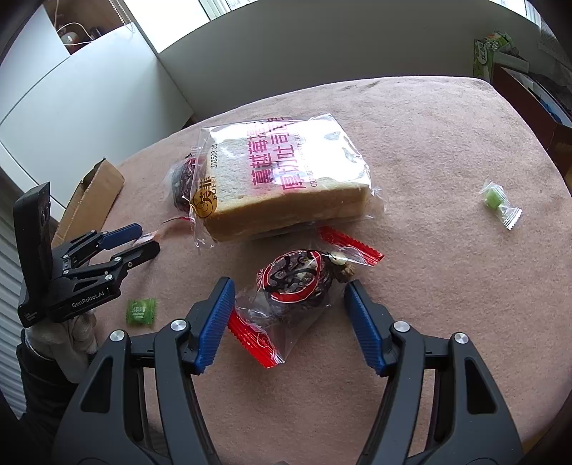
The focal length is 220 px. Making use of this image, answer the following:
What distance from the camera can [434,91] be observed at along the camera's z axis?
0.629 ft

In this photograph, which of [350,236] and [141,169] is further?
[141,169]

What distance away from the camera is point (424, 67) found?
18.90 inches

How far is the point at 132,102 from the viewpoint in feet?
1.625

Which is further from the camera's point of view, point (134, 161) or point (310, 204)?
point (134, 161)

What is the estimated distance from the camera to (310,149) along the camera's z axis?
0.443 ft

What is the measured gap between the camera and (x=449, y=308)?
0.303 feet

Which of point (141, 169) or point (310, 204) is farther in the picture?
point (141, 169)

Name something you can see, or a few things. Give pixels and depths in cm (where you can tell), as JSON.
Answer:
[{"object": "green sweet", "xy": [495, 199]}, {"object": "green packet", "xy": [140, 312], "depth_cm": 15.7}]

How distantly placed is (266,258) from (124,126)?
0.673 metres

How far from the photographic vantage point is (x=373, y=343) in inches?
2.75

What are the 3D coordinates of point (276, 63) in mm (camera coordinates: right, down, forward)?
(-36, -538, 585)

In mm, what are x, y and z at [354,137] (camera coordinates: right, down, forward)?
(63, -83, 189)

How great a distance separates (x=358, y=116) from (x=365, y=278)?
171mm

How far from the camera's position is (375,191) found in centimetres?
15.1

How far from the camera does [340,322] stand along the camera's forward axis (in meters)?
0.112

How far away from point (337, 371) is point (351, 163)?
0.403 ft

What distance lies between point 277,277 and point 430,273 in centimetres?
8.9
